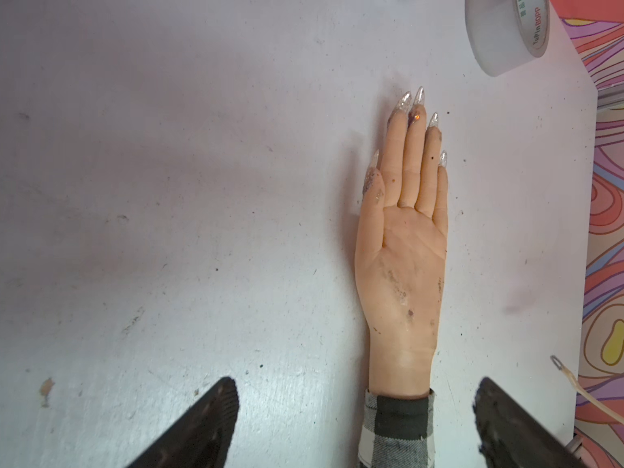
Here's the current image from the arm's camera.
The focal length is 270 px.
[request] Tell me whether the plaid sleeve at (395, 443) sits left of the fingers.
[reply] no
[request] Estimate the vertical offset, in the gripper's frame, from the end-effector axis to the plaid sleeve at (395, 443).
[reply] down: 10.3 cm
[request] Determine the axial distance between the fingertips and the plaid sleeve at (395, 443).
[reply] 3.9 cm
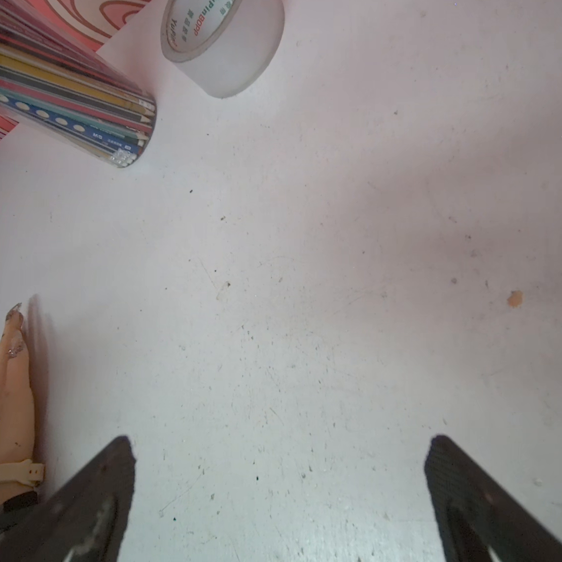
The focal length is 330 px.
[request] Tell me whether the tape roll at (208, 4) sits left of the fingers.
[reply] yes
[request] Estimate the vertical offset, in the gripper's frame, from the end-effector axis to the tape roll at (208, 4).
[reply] up: 15.1 cm
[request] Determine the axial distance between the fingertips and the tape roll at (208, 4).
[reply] 29.5 cm
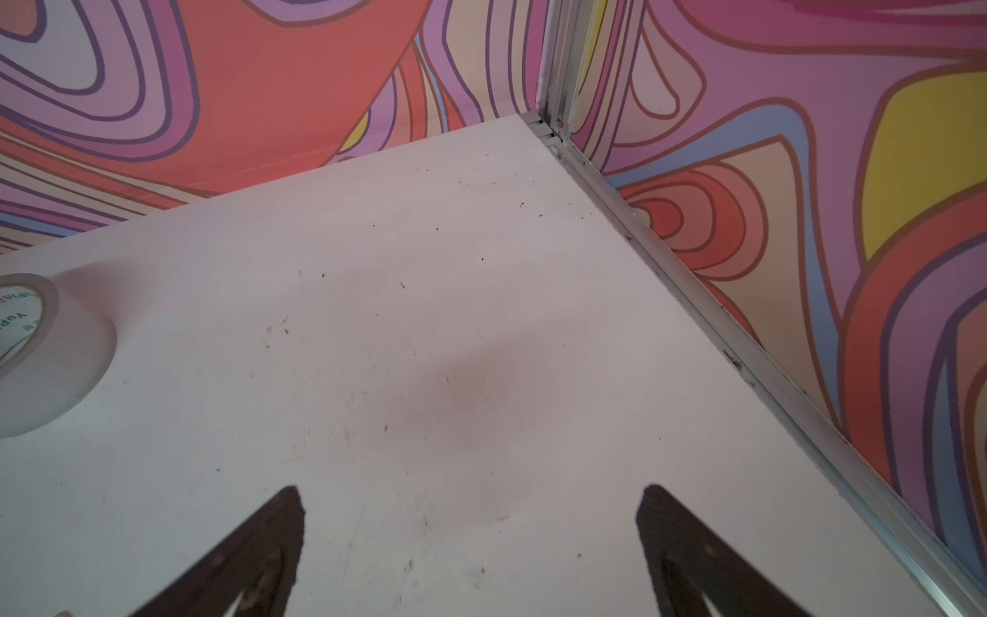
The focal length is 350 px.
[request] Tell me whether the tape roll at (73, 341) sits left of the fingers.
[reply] yes
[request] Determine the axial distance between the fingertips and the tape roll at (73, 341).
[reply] 14.0 cm
